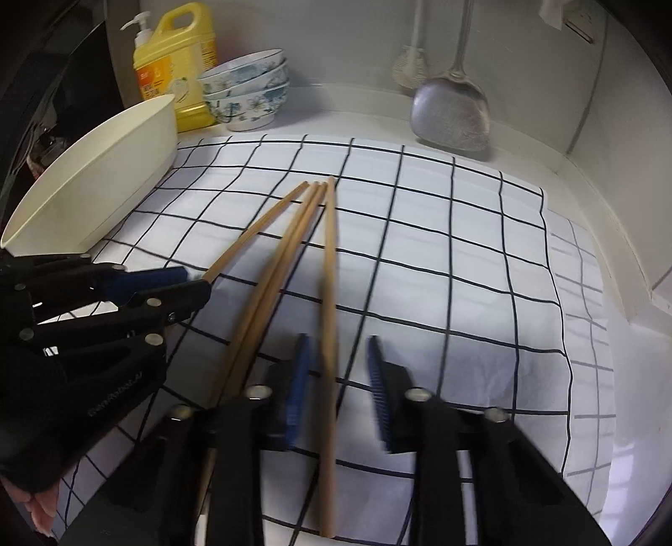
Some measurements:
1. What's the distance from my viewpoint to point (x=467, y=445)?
5.9 cm.
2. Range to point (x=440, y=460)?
4.7 cm.
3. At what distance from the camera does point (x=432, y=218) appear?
18.3 cm.
